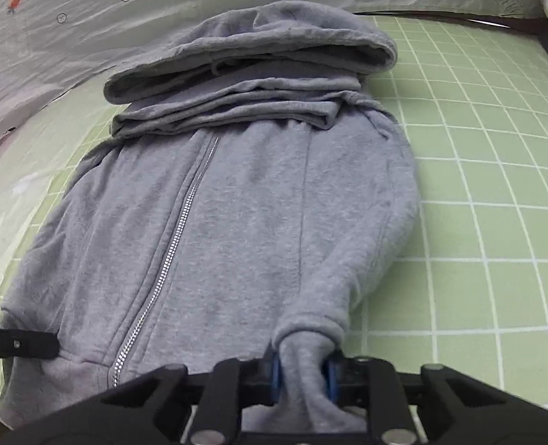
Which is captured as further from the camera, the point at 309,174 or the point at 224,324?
the point at 309,174

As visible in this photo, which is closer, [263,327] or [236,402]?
[236,402]

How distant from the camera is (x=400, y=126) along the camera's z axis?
0.263 metres

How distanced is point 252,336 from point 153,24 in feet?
2.264

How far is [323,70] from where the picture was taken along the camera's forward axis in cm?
28.9

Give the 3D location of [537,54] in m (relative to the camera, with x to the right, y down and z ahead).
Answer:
(0.409, -0.296, 0.348)

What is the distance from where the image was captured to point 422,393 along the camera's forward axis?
0.241 feet

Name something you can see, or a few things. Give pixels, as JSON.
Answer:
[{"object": "pale crinkled printed cloth", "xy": [80, 17]}]

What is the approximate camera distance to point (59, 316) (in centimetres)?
18.7

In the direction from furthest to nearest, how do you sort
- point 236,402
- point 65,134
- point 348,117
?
1. point 65,134
2. point 348,117
3. point 236,402

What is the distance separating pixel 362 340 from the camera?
0.520ft

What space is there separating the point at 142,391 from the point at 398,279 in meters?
0.149

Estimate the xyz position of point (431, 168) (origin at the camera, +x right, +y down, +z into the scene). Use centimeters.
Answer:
(11.7, -4.4, 22.5)

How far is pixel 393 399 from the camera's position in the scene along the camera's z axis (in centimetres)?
6.4

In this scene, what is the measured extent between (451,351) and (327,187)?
13.1 cm

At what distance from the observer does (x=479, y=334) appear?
0.467 feet

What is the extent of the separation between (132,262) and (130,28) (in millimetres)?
628

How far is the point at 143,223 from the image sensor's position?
0.238 meters
